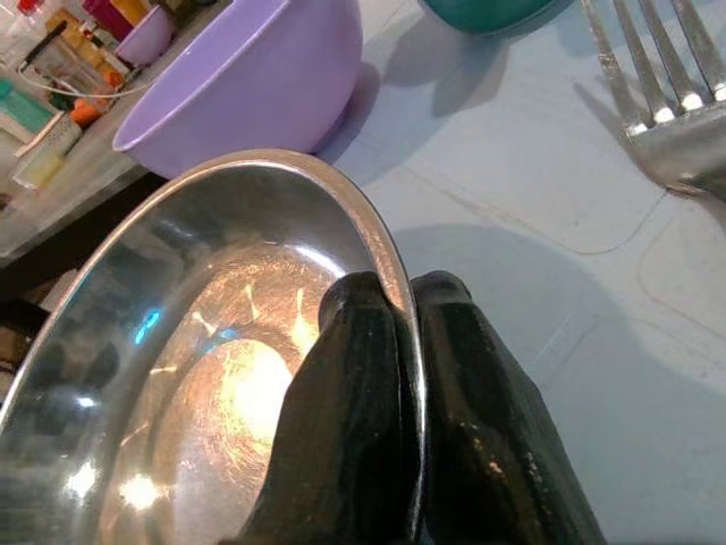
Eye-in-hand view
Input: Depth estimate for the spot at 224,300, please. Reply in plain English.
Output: 16.4 cm from the camera.
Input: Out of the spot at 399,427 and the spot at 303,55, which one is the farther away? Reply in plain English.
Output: The farther one is the spot at 303,55.
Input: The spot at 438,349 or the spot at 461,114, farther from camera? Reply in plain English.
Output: It's the spot at 461,114.
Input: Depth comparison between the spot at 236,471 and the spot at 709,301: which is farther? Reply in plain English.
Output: That would be the spot at 236,471.
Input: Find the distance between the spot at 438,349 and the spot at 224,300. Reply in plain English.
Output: Roughly 11.2 cm.
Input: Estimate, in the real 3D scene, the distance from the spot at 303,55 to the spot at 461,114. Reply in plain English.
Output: 6.5 cm or so.
